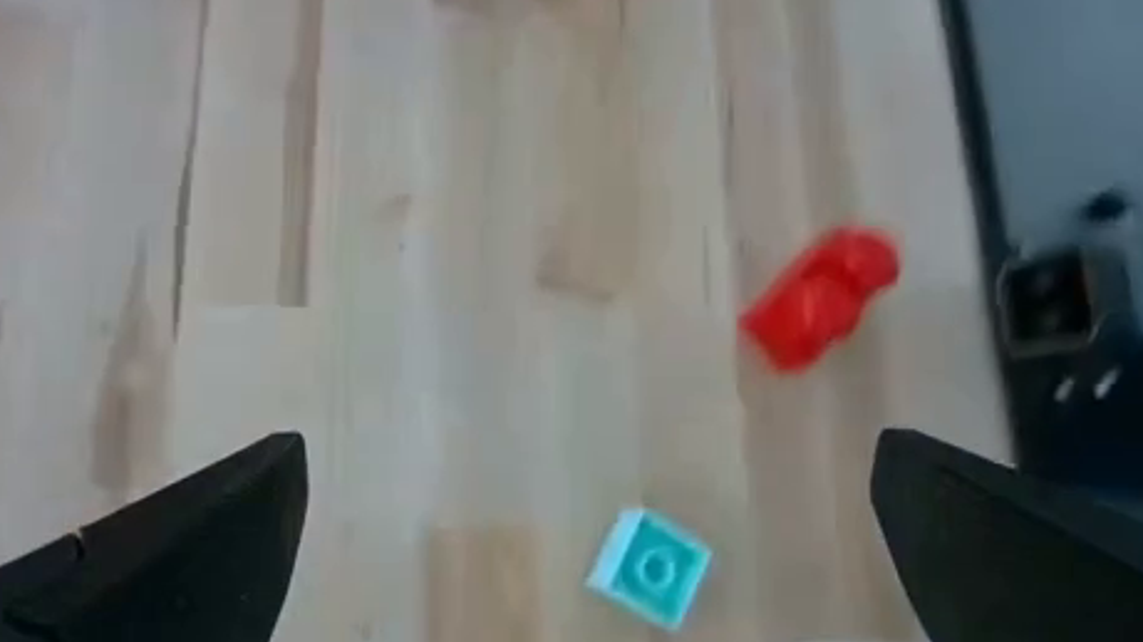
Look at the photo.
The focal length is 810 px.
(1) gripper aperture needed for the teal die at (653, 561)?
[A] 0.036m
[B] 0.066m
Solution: [A] 0.036m
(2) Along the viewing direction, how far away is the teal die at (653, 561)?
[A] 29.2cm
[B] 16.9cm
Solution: [A] 29.2cm
